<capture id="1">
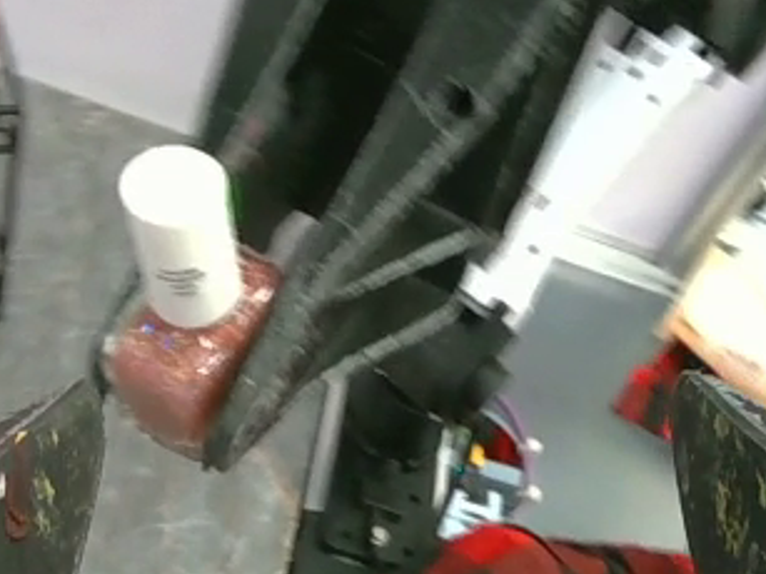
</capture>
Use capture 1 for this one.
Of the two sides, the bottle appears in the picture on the left.
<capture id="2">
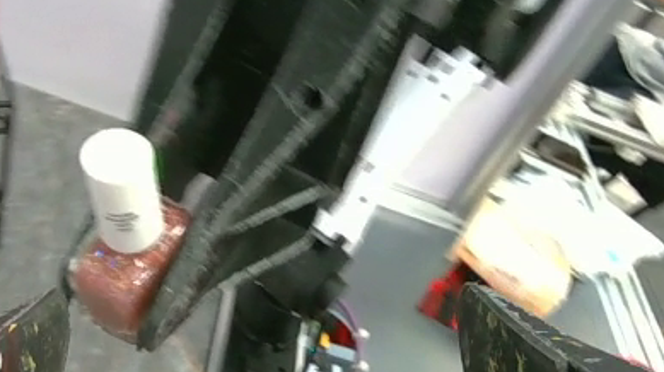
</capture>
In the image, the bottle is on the left.
